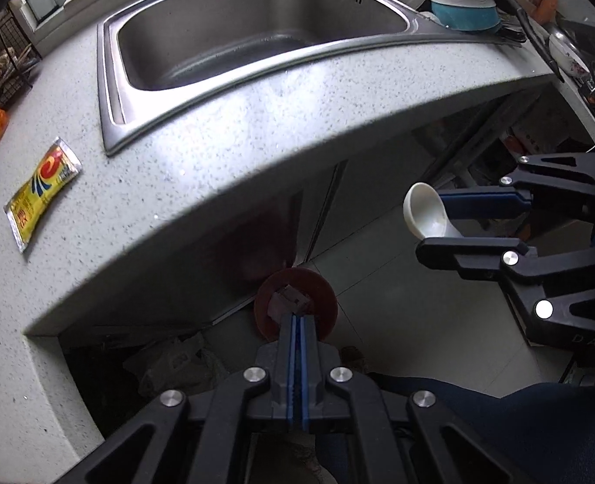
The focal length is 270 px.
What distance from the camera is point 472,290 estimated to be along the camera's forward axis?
94.1 centimetres

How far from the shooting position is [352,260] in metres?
0.95

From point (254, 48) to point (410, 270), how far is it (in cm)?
88.9

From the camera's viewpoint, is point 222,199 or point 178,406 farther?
point 222,199

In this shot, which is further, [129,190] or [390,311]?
[390,311]

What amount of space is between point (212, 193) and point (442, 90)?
0.21 meters

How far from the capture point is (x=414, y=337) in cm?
89.0

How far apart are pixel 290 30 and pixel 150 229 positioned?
1.762 ft

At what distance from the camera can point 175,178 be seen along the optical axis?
0.483ft

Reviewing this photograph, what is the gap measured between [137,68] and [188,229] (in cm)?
44.2

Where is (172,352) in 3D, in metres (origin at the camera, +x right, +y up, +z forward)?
(-0.334, -0.289, 0.610)

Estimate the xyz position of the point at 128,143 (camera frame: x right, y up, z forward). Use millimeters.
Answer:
(-120, 72, 154)

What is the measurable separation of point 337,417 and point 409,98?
210mm

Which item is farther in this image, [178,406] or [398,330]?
[398,330]

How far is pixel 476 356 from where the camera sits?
87.0cm

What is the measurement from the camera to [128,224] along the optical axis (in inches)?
5.48

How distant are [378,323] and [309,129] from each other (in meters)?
0.87

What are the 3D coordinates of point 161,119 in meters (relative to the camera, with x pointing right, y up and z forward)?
(-0.096, 0.088, 0.158)

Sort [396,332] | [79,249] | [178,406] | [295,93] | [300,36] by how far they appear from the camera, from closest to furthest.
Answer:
[178,406] → [79,249] → [295,93] → [300,36] → [396,332]

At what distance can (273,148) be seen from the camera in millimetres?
154

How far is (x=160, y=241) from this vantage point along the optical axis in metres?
0.14

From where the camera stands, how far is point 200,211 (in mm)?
148

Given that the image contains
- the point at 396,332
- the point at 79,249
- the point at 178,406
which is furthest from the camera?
the point at 396,332
